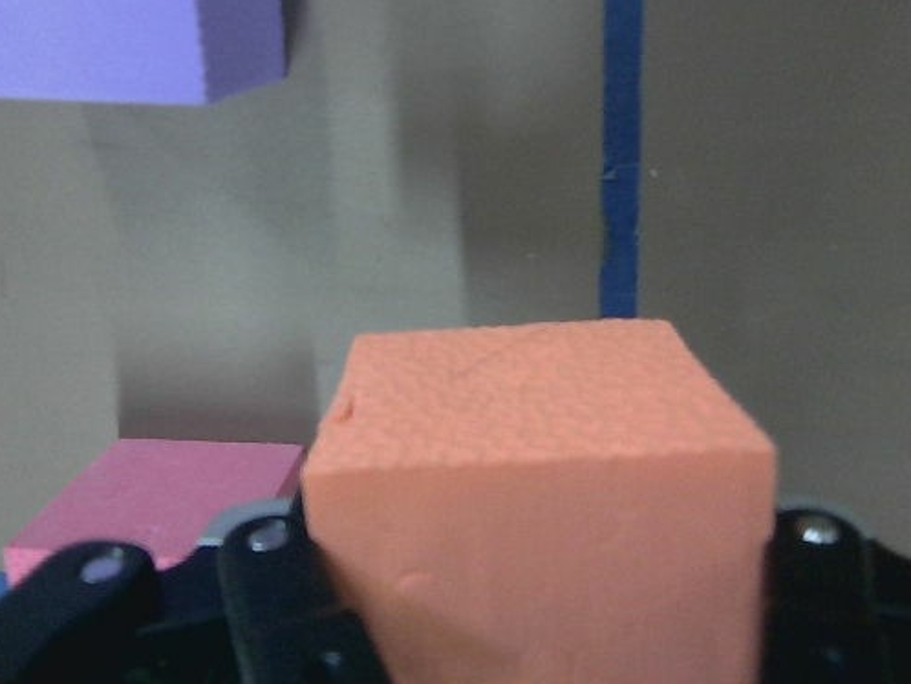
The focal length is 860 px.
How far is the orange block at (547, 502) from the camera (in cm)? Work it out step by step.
Physical size: about 5.9 cm
Endpoints: (306, 502), (772, 502)
Size in the image = 772 - 306 = 466 px
Depth = focal length * physical size / size in the image = 860 * 5.9 / 466 = 10.9 cm
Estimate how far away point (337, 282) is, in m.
0.244
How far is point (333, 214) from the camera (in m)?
0.239
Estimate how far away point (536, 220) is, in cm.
23.4
